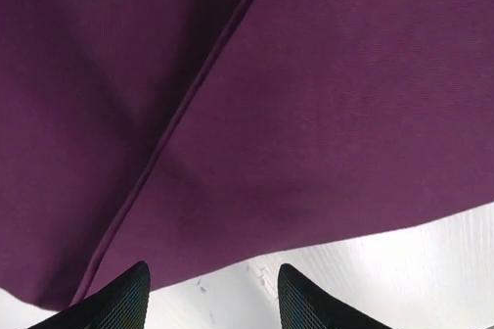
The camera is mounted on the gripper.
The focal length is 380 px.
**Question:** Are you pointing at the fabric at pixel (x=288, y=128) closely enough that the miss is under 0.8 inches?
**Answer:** no

